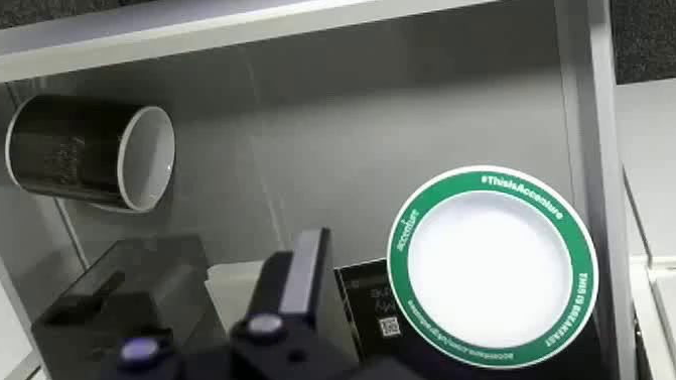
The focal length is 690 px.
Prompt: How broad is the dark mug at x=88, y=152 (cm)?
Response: 8.3 cm

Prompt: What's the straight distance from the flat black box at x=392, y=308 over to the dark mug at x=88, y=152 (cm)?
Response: 28.7 cm

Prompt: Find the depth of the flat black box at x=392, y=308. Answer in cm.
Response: 61.8 cm

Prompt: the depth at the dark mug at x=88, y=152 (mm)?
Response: 530 mm

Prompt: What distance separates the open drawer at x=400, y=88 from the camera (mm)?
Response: 549 mm

